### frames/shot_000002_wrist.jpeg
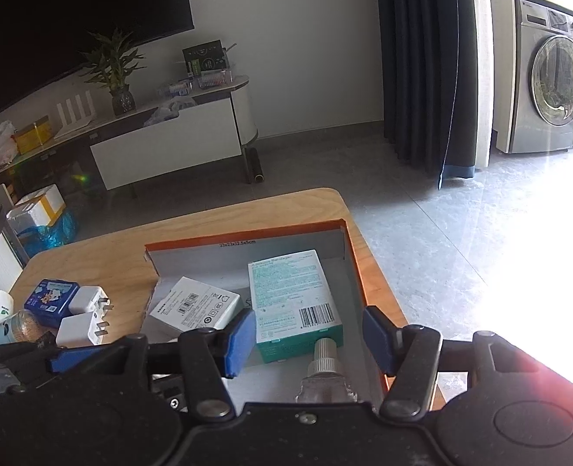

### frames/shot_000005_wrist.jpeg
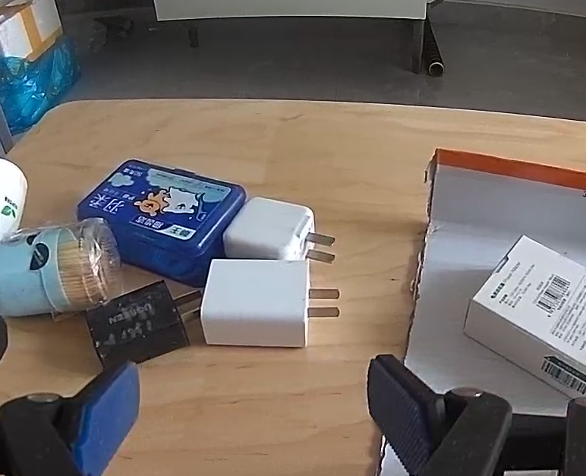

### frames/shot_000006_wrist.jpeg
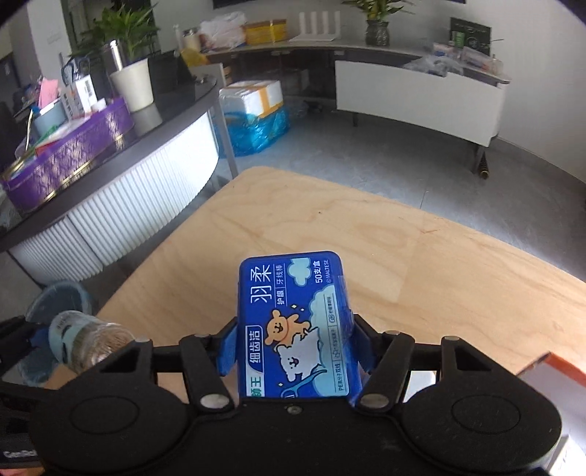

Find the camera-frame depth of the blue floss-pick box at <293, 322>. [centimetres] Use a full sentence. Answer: Along the camera's viewing axis, the blue floss-pick box at <293, 322> is 12 centimeters out.
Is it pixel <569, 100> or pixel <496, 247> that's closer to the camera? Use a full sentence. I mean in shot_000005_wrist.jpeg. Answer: Checking pixel <569, 100> against pixel <496, 247>, the one with less depth is pixel <496, 247>.
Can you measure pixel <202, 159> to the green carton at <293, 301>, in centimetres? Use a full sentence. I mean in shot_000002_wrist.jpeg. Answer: The direct distance between pixel <202, 159> and the green carton at <293, 301> works out to 104 centimeters.
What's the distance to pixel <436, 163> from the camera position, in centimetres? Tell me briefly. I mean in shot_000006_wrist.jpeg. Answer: The depth of pixel <436, 163> is 94 centimeters.
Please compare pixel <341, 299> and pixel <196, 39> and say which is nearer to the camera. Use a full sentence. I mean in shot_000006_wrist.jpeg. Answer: Of the two, pixel <341, 299> and pixel <196, 39>, the one nearest the camera is pixel <341, 299>.
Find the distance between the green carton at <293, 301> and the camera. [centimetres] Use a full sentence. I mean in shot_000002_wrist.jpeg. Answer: In camera coordinates, the green carton at <293, 301> has a depth of 26 centimeters.
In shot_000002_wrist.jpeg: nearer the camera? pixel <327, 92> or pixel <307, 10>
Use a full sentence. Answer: Out of pixel <327, 92> and pixel <307, 10>, closest to the camera is pixel <307, 10>.
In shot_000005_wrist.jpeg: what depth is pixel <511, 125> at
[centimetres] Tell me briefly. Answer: The range from the camera to pixel <511, 125> is 40 centimeters.
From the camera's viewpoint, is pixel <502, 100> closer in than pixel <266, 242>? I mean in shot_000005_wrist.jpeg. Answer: no
